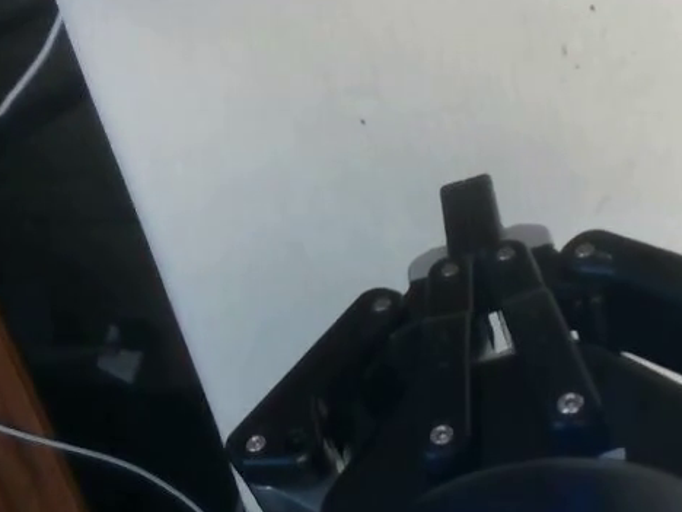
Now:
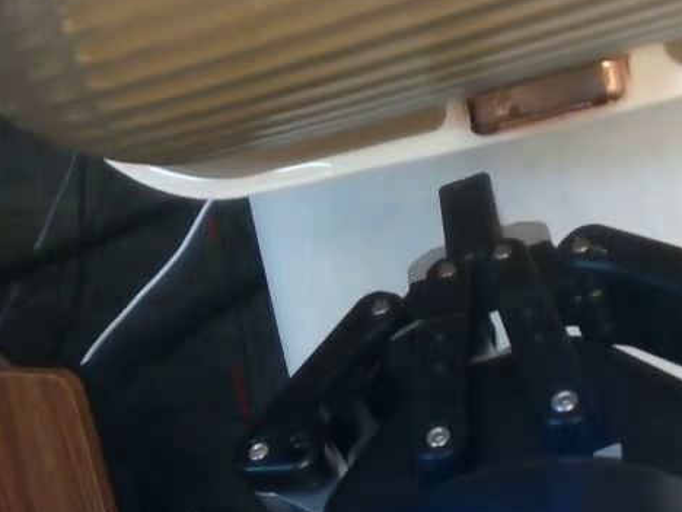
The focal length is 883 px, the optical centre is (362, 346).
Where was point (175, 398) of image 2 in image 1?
[73, 211]
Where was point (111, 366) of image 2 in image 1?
out of view
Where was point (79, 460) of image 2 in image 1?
out of view
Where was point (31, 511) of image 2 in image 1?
out of view
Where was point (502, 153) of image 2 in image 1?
out of view
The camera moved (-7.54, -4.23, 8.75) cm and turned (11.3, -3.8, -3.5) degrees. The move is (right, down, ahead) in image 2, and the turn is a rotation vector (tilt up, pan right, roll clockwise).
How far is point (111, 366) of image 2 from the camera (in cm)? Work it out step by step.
In image 1: out of view, so can't triangulate
Depth ≈ 66.3 cm
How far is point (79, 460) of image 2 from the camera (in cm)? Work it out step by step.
In image 1: out of view, so can't triangulate
Depth ≈ 62.8 cm
